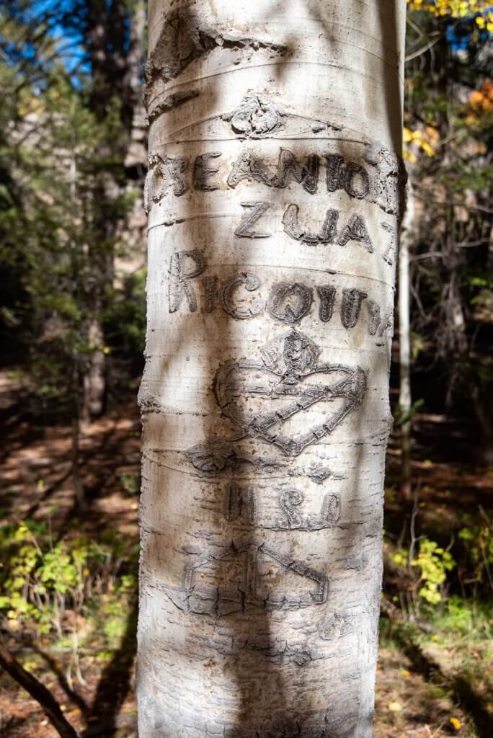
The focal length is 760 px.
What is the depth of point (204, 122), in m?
1.54
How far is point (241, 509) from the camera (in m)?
1.53
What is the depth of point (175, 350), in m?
1.57
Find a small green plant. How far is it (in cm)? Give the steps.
Position in the image: (422, 574)
Endpoints: (411, 612), (430, 540)
Apparent span = √((430 - 411)² + (612 - 540)²) = 74 px
Actual span ≈ 38.0 cm
Depth = focal length · actual span / apparent span = 760 · 38.0 / 74 = 390.3 cm
